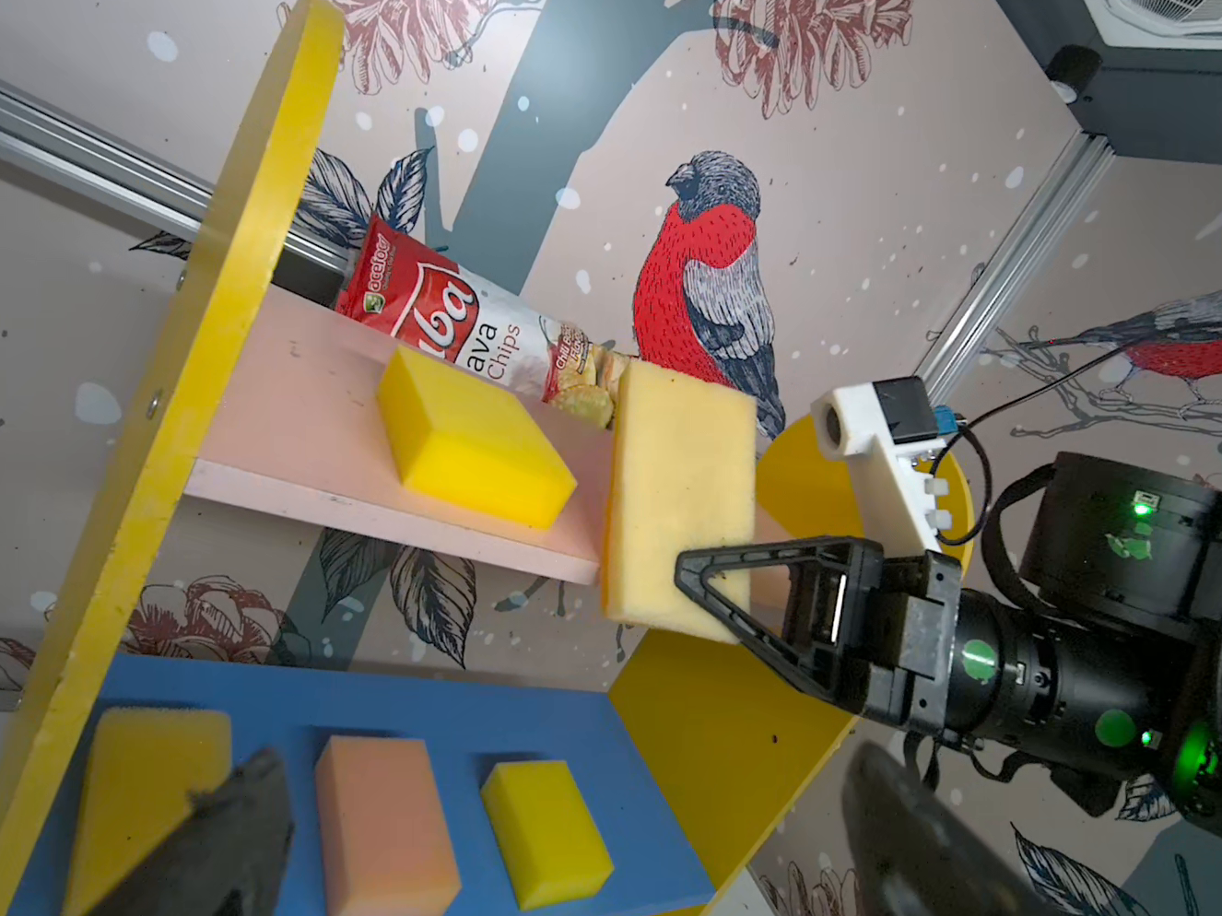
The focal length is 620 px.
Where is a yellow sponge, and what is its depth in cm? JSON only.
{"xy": [687, 422], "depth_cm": 31.4}
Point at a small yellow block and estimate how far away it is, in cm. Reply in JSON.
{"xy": [551, 845], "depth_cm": 43.7}
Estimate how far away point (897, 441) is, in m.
0.29
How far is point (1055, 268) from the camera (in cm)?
77.0
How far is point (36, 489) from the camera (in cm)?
48.4
